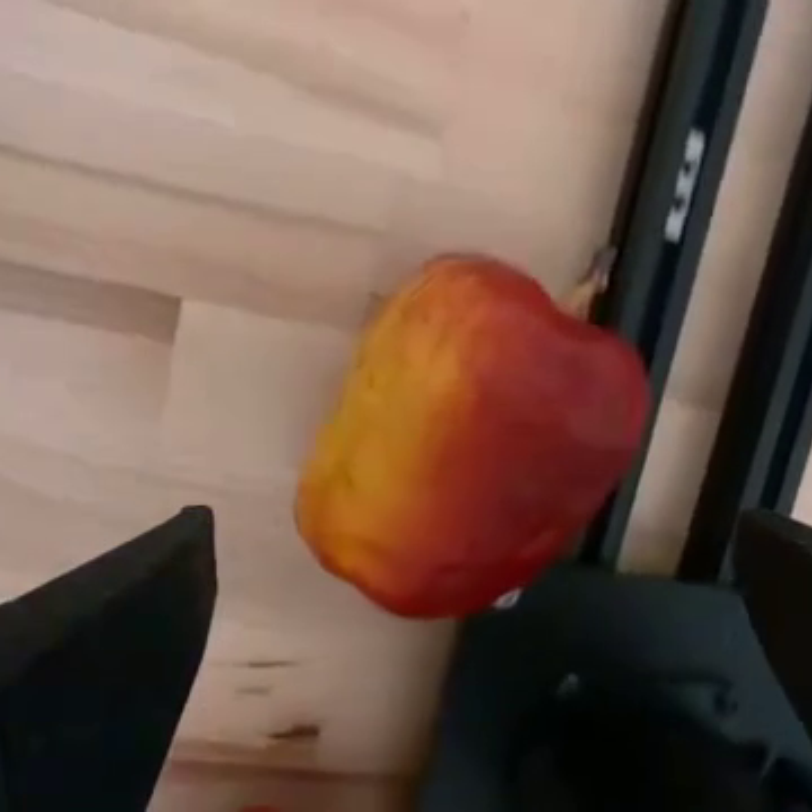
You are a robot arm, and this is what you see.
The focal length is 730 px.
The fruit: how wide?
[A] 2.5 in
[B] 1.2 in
[A] 2.5 in
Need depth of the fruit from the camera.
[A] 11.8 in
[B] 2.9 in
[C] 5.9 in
[C] 5.9 in
